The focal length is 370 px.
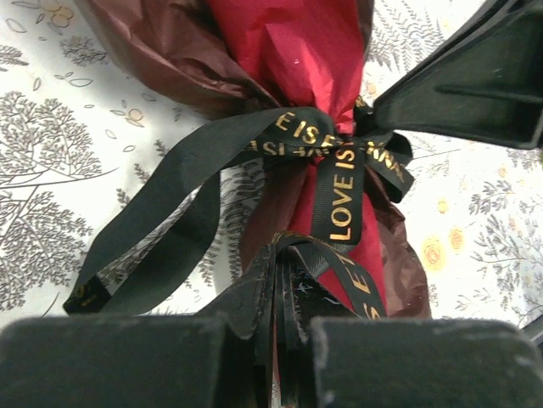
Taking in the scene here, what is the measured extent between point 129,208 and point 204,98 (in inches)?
2.68

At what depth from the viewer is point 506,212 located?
0.415 metres

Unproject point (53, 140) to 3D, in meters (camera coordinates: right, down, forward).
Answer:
(-0.113, -0.033, 0.193)

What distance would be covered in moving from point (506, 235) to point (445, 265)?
0.126m

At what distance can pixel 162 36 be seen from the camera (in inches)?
6.79

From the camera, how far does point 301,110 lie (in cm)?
18.4

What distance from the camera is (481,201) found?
1.282 feet

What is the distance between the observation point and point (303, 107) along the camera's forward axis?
0.606ft

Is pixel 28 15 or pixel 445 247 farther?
pixel 445 247

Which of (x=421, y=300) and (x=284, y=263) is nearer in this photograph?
(x=284, y=263)

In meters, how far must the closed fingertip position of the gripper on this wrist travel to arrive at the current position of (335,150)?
0.074

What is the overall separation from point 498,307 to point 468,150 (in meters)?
0.171

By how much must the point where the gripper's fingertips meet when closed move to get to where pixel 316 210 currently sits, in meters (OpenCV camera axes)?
(0.018, -0.017, 0.030)

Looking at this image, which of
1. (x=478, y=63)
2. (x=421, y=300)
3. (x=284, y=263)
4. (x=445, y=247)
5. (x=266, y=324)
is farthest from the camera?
(x=445, y=247)

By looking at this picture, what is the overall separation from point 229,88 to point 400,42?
0.258m

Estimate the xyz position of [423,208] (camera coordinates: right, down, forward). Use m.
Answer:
(0.144, 0.004, 0.337)

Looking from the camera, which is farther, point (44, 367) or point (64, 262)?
point (64, 262)

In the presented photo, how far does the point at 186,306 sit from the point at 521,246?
1.331ft

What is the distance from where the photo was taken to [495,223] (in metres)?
0.399

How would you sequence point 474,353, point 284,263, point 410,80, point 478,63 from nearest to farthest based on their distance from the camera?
point 474,353
point 284,263
point 478,63
point 410,80

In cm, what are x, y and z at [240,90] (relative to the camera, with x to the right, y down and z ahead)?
(-1.6, -5.8, 19.0)

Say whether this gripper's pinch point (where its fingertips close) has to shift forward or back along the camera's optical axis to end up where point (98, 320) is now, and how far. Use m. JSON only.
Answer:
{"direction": "back", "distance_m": 0.116}

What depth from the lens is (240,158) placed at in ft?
0.668

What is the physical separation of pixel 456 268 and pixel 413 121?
21.6 centimetres

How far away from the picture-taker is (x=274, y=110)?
183 millimetres

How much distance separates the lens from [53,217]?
18.6cm

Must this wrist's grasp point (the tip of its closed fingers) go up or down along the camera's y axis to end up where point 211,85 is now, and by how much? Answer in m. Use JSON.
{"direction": "up", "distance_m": 0.079}
